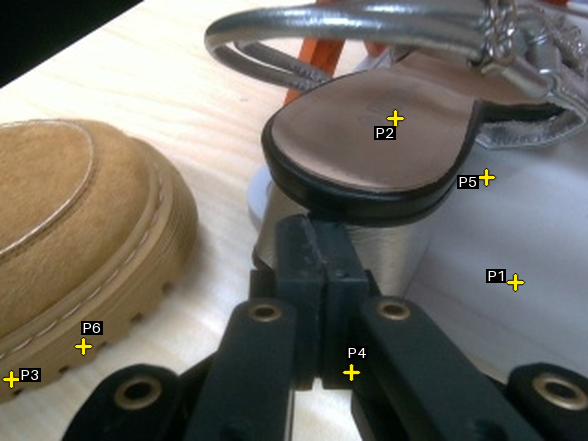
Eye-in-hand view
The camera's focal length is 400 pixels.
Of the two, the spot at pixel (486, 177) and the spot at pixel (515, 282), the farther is the spot at pixel (486, 177).
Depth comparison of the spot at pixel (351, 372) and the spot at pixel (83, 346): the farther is the spot at pixel (83, 346).
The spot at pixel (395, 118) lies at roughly 5.1 in from the camera.
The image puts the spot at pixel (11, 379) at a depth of 5.4 in.
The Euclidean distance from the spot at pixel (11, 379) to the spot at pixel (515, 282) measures 7.7 in.
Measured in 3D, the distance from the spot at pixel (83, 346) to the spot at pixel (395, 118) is 5.4 in.
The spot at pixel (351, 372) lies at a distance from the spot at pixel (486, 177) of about 6.1 in.
